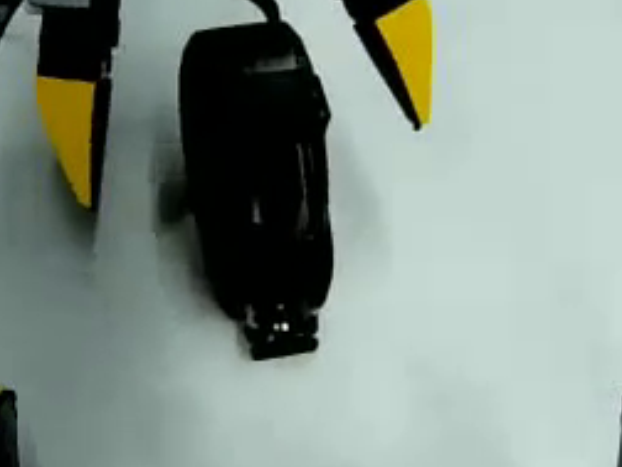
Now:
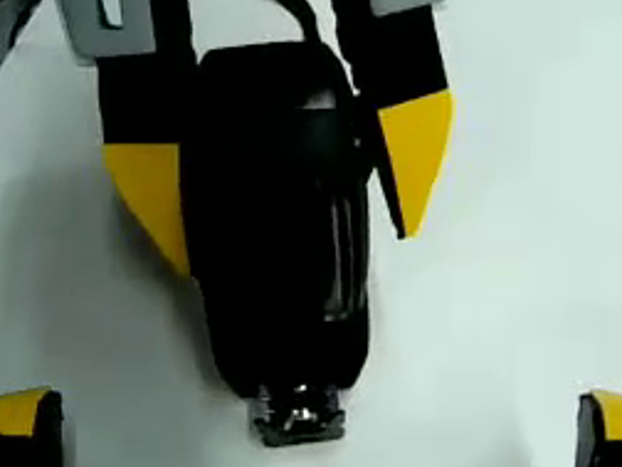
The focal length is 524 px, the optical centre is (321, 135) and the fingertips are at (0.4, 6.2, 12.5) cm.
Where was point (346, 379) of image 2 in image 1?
[316, 297]
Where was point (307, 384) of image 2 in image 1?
[287, 308]
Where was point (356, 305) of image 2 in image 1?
[321, 227]
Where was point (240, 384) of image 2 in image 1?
[230, 304]
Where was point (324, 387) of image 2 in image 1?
[298, 304]
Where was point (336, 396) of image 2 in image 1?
[309, 312]
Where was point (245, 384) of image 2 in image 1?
[234, 304]
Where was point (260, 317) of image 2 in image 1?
[247, 247]
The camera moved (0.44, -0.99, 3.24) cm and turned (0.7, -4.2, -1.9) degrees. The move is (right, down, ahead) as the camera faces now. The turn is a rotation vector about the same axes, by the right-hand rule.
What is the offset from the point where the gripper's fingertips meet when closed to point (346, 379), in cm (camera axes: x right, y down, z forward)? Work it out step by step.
Match in image 1: (316, 297)
Lens distortion: too large to triangulate
Depth by eye ~ 14.1 cm
Right of the camera ~ 0.7 cm
Down from the camera ~ 7.1 cm
Offset = (right, down, depth) - fingertips = (0.7, 7.1, 14.1) - (0.4, 6.2, 12.5) = (0.3, 0.9, 1.6) cm
Between the fingers? no
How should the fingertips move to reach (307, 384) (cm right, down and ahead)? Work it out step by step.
Match in image 1: (287, 308)
Lens distortion: too large to triangulate
Depth by eye ~ 13.5 cm
Right of the camera ~ -0.4 cm
Down from the camera ~ 7.0 cm
Offset = (right, down, depth) - fingertips = (-0.4, 7.0, 13.5) - (0.4, 6.2, 12.5) = (-0.8, 0.8, 1.0) cm
Between the fingers? maybe
